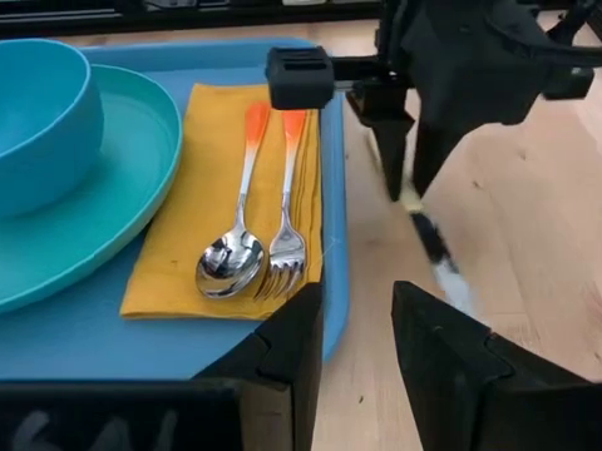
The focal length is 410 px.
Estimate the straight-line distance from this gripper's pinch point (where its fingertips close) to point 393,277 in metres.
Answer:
0.159

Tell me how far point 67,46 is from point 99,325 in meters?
0.203

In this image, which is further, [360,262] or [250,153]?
[250,153]

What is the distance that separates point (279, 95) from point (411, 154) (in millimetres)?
138

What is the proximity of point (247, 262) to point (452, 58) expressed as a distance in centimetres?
15.5

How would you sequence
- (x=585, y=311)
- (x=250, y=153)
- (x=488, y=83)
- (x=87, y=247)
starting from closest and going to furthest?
(x=488, y=83)
(x=585, y=311)
(x=87, y=247)
(x=250, y=153)

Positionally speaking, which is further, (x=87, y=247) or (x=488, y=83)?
(x=87, y=247)

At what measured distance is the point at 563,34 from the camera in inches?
8.46

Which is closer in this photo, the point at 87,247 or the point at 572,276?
the point at 572,276

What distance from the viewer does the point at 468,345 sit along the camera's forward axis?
0.066 metres

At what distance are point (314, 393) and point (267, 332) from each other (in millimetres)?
21

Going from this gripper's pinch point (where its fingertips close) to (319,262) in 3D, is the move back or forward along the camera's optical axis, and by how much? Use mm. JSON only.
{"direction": "forward", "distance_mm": 144}

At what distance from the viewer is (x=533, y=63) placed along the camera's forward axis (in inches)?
6.39

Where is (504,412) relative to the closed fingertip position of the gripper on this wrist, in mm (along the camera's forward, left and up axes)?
(-58, -12, -5)

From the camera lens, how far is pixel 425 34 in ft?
0.611

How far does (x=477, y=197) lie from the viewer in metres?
0.293

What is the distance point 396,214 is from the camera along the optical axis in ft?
0.955

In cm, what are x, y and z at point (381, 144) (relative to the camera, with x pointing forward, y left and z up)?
(25.3, -5.1, 5.1)

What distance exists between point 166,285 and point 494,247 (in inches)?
8.53

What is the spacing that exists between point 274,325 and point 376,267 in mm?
197

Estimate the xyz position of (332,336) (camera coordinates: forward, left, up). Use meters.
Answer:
(0.217, -0.018, -0.060)

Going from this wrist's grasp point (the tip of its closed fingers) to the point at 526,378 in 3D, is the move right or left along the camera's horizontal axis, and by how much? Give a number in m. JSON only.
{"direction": "right", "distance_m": 0.017}

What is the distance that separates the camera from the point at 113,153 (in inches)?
13.23

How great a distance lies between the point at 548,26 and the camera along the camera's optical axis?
41.9 centimetres

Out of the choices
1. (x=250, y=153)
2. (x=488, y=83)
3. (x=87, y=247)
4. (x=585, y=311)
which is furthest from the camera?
(x=250, y=153)

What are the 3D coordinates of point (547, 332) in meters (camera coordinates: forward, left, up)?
(0.228, -0.144, -0.063)

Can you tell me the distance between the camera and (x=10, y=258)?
0.284 metres
